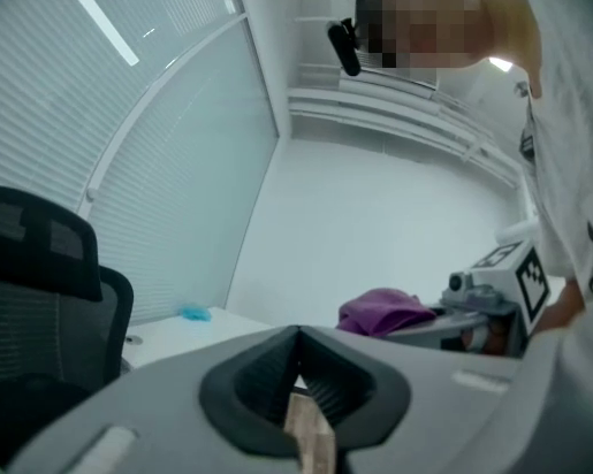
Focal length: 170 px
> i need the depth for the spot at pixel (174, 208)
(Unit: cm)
65.7
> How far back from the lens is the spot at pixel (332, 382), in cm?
7.4
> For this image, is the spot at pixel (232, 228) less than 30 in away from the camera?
no
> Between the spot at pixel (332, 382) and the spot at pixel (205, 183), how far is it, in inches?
37.8
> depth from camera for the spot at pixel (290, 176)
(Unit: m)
1.718
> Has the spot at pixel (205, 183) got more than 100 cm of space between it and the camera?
no
